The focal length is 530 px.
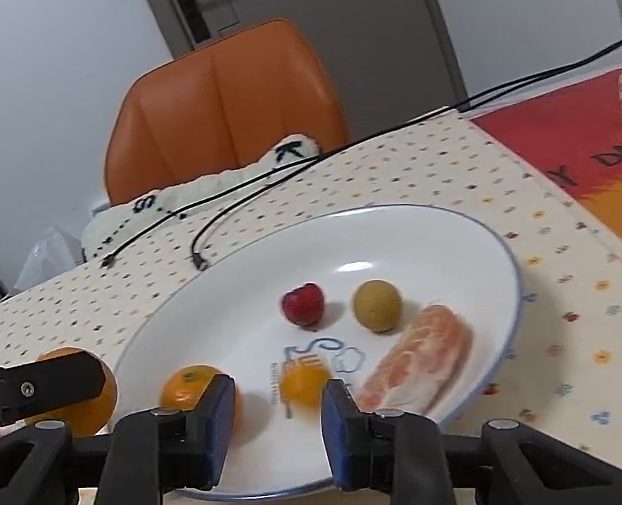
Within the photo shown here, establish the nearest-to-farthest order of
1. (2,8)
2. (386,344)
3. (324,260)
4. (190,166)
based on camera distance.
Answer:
(386,344) → (324,260) → (190,166) → (2,8)

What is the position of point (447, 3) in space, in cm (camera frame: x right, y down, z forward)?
(44.7, -79.7, 153.4)

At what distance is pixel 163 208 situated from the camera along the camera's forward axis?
84.7 cm

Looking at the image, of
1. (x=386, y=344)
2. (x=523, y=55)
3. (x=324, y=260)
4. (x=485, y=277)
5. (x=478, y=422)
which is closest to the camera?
(x=478, y=422)

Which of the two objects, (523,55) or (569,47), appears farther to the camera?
(523,55)

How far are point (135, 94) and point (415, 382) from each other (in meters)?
0.90

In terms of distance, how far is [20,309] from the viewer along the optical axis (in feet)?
1.72

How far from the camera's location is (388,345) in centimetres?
25.4

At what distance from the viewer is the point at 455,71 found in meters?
1.70

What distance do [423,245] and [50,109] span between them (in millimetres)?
1678

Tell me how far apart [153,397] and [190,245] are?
0.25 meters

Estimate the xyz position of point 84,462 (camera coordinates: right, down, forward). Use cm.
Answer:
(-4.0, 3.8, 8.3)

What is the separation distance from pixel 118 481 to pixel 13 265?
6.694 feet

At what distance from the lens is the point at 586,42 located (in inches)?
36.59

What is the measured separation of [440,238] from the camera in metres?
0.28

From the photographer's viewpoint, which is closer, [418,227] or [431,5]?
[418,227]

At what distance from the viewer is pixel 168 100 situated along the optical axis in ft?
3.01

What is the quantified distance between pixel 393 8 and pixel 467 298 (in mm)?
1606

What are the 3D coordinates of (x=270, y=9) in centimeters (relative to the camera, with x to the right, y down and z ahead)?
(-12.0, -77.3, 155.9)

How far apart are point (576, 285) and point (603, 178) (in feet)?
0.42

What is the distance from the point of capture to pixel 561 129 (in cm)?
41.7

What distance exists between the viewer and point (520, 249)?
0.29 meters

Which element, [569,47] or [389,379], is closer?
[389,379]
